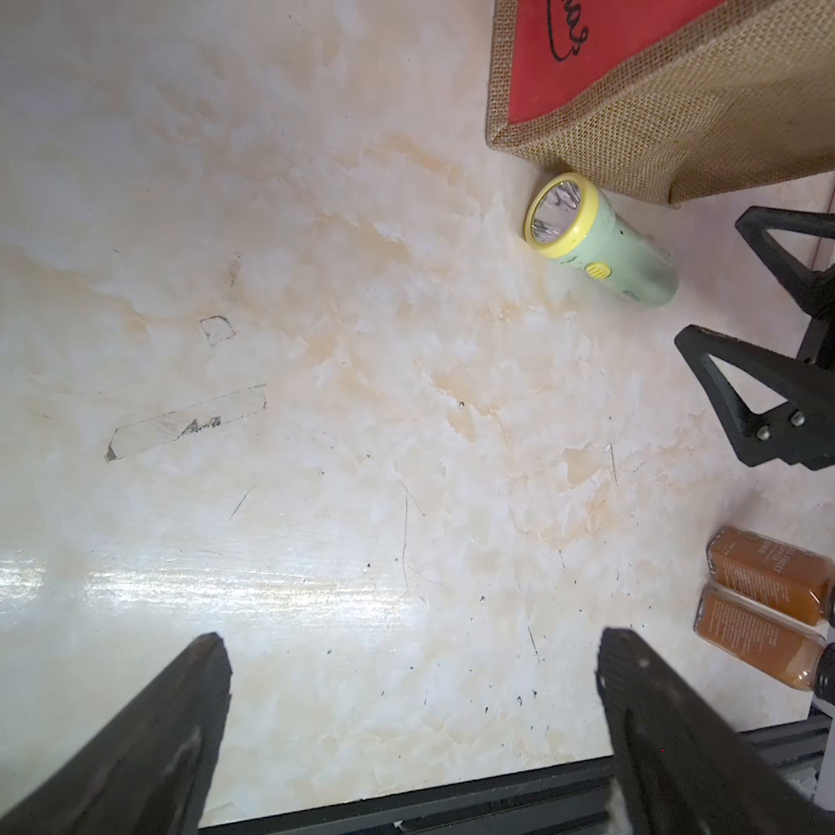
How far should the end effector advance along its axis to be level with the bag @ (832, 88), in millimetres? Around 191 mm forward.
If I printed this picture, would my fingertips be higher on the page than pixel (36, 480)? No.
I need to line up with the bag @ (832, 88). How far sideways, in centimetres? Best guess: 19.7 cm right.
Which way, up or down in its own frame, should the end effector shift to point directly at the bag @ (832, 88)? Move up.
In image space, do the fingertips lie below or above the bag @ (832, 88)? In the shot, the fingertips are below the bag @ (832, 88).
